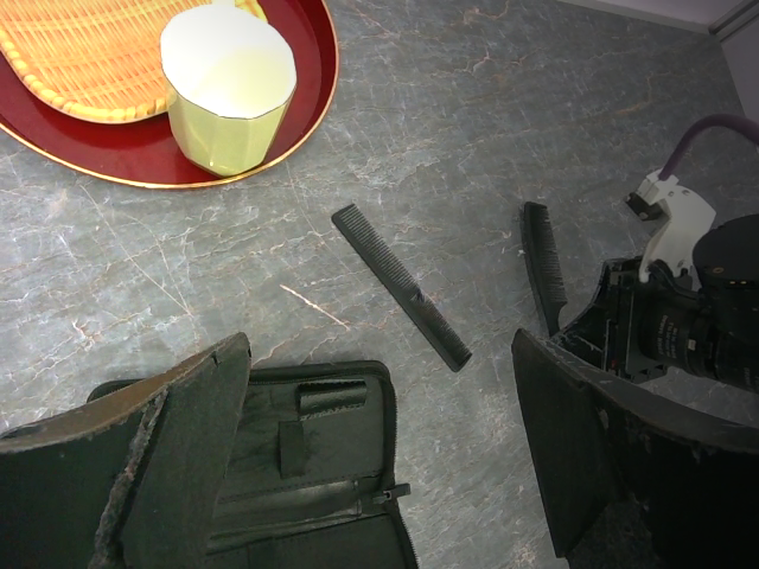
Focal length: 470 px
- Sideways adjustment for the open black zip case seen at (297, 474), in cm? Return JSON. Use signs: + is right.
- {"right_cm": -6.5}
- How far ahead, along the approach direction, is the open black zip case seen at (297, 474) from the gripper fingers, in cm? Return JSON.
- {"estimate_cm": 3.2}
